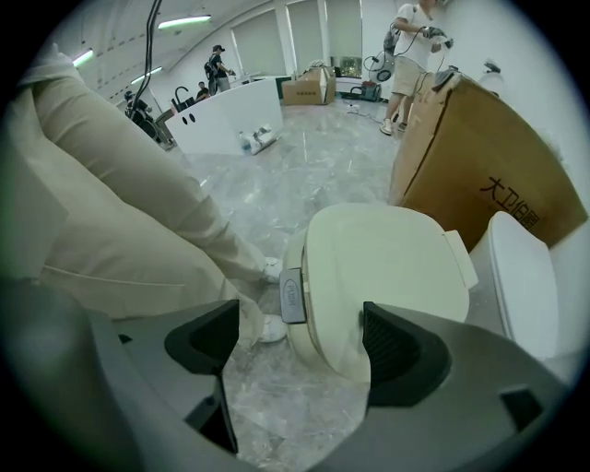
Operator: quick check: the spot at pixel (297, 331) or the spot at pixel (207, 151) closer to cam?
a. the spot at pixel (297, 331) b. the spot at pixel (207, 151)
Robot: a
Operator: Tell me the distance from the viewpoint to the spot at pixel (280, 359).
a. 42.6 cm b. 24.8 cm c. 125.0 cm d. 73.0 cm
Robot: a
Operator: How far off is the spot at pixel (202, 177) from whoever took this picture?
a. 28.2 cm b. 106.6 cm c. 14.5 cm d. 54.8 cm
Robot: b
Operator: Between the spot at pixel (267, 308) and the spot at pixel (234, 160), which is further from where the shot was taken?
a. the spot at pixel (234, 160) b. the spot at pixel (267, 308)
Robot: a
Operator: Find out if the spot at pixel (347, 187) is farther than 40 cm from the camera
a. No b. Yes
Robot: b
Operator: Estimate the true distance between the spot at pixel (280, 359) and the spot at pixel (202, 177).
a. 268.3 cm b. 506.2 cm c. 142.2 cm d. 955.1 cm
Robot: c
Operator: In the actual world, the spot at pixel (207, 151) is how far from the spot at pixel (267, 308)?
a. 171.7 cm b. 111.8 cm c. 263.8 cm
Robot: a
